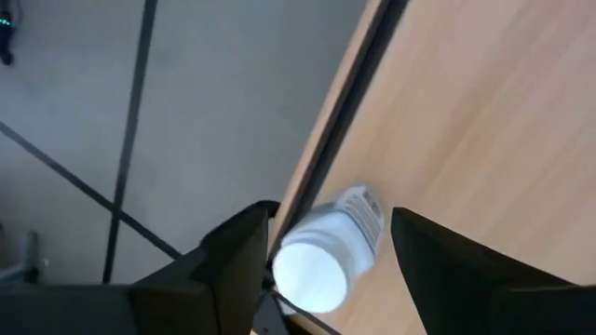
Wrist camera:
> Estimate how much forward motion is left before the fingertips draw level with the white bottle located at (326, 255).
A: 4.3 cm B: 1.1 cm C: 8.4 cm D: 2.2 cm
D
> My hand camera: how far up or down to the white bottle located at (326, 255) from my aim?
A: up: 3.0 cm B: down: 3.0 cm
B
